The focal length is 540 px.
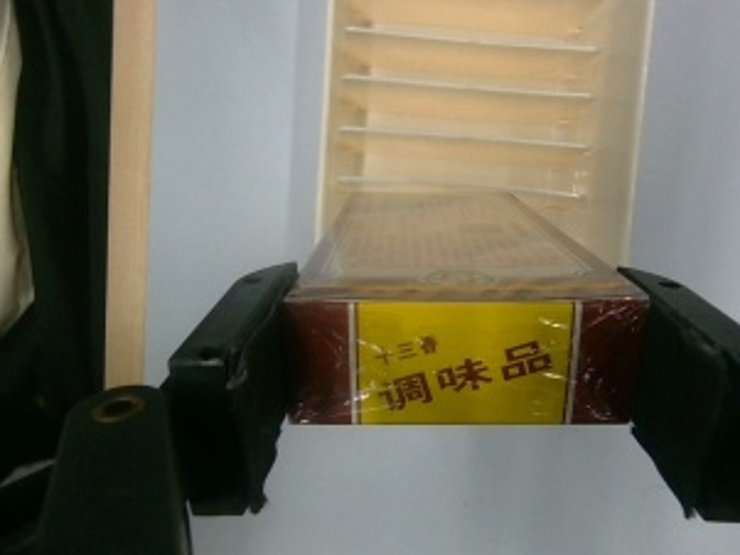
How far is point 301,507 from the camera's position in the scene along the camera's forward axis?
13.76 inches

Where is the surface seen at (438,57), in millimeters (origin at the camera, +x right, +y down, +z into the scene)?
(34, -108, 260)

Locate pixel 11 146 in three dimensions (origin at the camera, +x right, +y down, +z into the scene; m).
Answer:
(-0.227, -0.084, 0.351)

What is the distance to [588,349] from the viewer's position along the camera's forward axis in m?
0.073

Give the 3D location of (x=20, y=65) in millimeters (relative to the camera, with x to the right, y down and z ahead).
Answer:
(-223, -137, 354)

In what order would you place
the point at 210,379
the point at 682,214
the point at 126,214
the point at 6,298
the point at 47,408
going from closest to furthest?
the point at 210,379 → the point at 682,214 → the point at 126,214 → the point at 6,298 → the point at 47,408

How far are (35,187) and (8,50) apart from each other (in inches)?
3.40

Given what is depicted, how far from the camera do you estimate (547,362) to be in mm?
73

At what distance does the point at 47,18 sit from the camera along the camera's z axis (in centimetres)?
35.9

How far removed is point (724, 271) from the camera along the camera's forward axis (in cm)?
31.4

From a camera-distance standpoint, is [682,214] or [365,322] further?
[682,214]

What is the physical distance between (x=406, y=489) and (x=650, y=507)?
15.8 centimetres

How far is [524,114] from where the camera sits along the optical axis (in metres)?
0.260

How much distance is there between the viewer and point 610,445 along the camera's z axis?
1.085 ft

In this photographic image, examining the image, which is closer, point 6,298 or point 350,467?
point 350,467

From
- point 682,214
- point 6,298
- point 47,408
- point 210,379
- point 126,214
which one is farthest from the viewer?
point 47,408

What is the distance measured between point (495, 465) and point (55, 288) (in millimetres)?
322

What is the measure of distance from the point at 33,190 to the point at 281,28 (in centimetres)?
19.6

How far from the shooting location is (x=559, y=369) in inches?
2.90

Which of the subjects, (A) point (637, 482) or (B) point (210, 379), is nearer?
(B) point (210, 379)

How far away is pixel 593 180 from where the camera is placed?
254 millimetres

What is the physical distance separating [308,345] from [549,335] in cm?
3.4

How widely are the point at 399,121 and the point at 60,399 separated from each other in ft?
1.138
